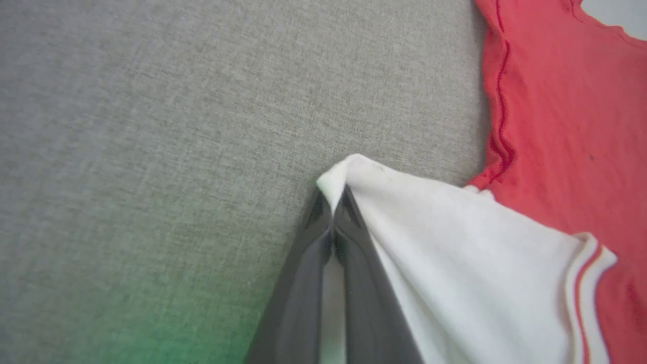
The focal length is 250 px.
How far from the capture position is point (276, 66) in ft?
0.34

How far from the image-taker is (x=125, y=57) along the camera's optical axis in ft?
0.29

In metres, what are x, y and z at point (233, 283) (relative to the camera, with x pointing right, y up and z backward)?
(-0.030, -0.037, -0.081)

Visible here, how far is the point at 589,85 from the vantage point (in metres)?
0.17

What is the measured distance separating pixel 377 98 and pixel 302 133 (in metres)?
0.04

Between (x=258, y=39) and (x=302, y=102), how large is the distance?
3.5 centimetres

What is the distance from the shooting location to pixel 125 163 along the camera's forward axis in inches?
3.17

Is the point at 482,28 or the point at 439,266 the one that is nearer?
the point at 439,266

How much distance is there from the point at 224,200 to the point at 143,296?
38 mm

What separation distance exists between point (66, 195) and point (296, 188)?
0.07 meters

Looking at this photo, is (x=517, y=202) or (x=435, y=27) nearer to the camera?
(x=517, y=202)

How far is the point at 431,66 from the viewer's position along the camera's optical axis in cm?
13.0

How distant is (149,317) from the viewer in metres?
0.07

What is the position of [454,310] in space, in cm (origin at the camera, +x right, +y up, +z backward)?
(5.0, -5.3, -9.2)

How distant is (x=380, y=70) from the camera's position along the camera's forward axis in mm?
119

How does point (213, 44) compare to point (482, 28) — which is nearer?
point (213, 44)

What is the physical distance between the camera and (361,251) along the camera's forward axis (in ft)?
0.23
